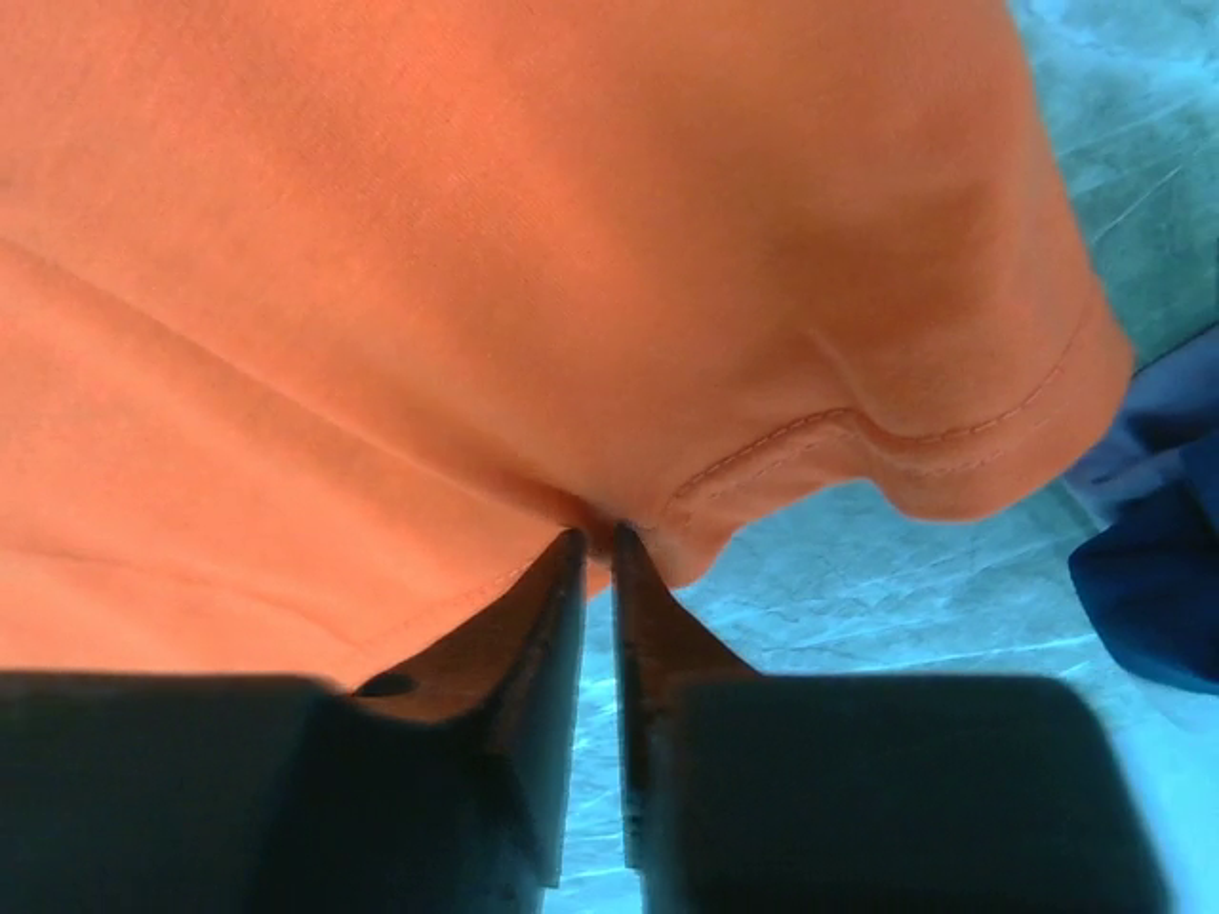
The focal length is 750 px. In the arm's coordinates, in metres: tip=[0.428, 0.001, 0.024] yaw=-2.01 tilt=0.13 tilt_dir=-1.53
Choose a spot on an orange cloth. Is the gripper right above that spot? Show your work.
Orange cloth: at (391, 290)
Spot straight below the gripper: (595, 524)
Gap right in the image ≈ -0.027 m
Gap up in the image ≈ 0.060 m
Image right, in the arm's axes = (cos(yaw), sin(yaw)) = (cos(-2.01), sin(-2.01)) = (-0.425, -0.905)
Image up, in the arm's axes = (-sin(yaw), cos(yaw)) = (0.905, -0.425)
Move = gap right * image right + gap up * image up = -0.027 * (-0.425, -0.905) + 0.060 * (0.905, -0.425) = (0.066, -0.001) m
Goal = tip + move = (0.428, 0.001) + (0.066, -0.001) = (0.494, 0.000) m
Distance to move = sqrt(0.066^2 + (-0.001)^2) = 0.066 m
Lined up (within 0.02 m)? 0.066 >= 0.02, so no
